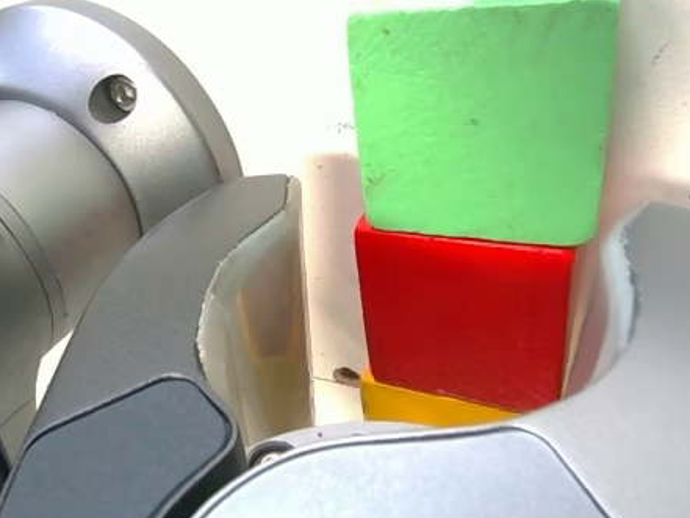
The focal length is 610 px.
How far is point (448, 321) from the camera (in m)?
0.120
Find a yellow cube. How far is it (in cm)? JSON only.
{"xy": [434, 406], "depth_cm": 13.2}
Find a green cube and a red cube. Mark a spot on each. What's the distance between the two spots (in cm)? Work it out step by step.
Green cube: at (487, 104), depth ≈ 9.7 cm
Red cube: at (465, 307), depth ≈ 11.7 cm
Gap across the image ≈ 3.5 cm
Depth gap = 11.7 - 9.7 = 2.0 cm
Total distance = √(gap across the image² + depth gap²) = √(3.5² + 2.0²) = 4.0 cm
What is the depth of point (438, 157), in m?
0.105
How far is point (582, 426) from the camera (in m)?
0.061
